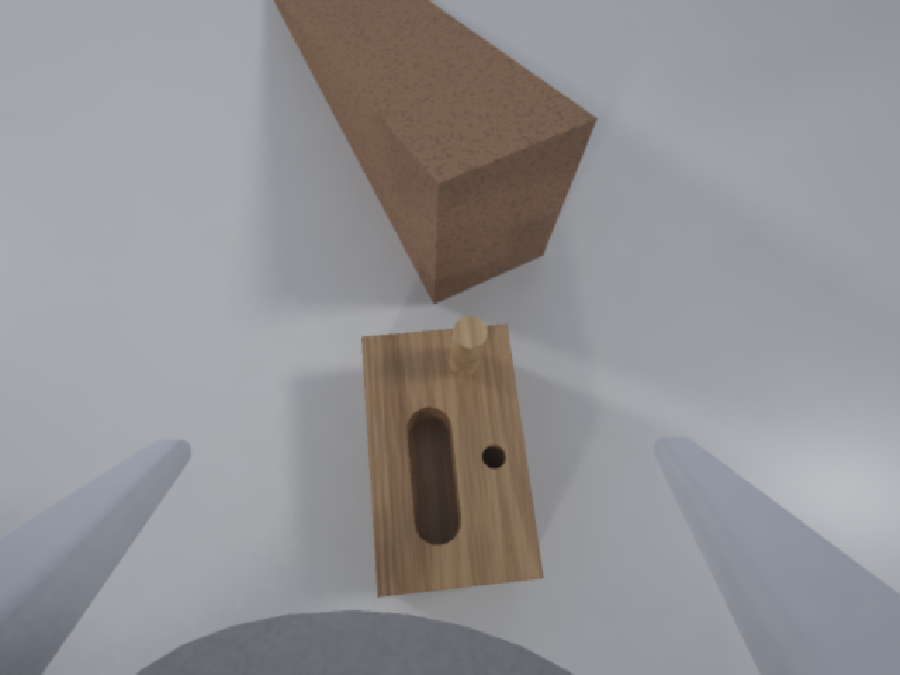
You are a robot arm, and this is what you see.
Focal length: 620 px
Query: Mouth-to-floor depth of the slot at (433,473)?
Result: ~17 mm
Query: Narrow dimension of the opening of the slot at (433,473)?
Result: ~14 mm
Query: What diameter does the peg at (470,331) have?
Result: ~9 mm
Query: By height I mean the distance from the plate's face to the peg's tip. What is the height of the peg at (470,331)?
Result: ~28 mm
